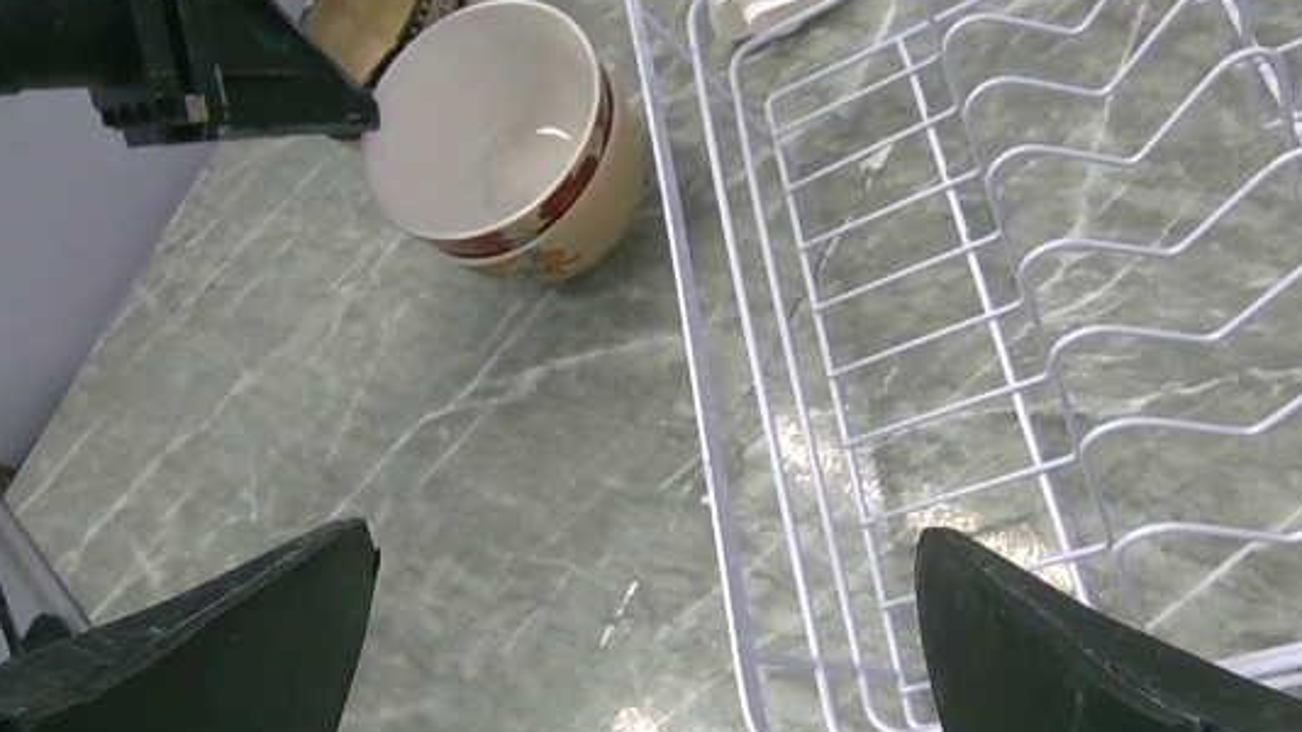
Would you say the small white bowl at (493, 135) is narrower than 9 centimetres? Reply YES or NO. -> NO
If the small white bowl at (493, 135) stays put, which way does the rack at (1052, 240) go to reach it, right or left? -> Left
